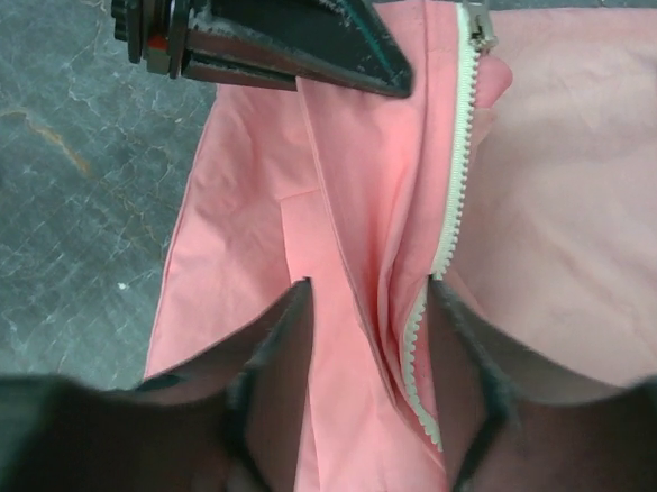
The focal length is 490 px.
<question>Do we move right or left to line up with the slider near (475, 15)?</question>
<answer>Looks like right.</answer>
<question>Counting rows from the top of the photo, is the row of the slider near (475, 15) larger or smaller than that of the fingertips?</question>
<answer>The row number is smaller for the slider near (475, 15).</answer>
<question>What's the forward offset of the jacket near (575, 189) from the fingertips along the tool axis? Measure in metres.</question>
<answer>0.092 m in the pointing direction.</answer>
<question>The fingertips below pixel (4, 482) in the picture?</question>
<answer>No.</answer>
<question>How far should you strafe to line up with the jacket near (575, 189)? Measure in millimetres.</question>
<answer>103 mm right.</answer>
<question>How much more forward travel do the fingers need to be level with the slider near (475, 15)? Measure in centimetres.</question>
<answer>10.0 cm.</answer>
